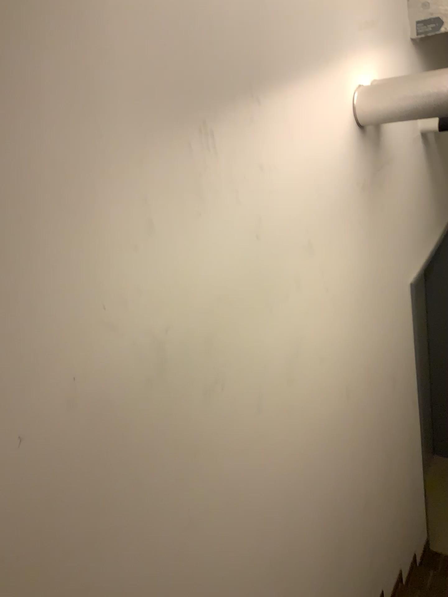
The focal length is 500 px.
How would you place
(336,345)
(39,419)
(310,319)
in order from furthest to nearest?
1. (336,345)
2. (310,319)
3. (39,419)

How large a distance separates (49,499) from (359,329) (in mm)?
1481

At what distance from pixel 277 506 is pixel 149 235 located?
1.00 metres

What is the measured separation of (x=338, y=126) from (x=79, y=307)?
4.13 ft

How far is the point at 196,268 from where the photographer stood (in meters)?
1.14

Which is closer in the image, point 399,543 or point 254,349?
point 254,349

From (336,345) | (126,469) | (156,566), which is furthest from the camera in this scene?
(336,345)

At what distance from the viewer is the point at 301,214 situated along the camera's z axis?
1.56 metres

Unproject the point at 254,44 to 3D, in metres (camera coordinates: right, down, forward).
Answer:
(0.08, -0.64, 1.28)

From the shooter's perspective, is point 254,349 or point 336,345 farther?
point 336,345

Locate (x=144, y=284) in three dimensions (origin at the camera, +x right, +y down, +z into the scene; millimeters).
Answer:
(-159, -15, 1007)

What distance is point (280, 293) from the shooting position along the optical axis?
58.0 inches

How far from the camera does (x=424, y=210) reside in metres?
2.85

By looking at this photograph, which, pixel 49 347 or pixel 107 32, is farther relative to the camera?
pixel 107 32

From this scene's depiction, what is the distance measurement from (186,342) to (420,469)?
9.01 ft

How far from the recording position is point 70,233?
2.78ft

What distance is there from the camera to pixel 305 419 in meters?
1.68

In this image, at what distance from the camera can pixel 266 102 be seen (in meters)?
1.35

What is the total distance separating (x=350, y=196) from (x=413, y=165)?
2.98ft

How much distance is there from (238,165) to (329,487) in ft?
4.22

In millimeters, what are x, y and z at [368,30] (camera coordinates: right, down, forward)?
(567, -1018, 1930)

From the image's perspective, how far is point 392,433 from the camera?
2561 millimetres

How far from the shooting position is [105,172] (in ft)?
2.96
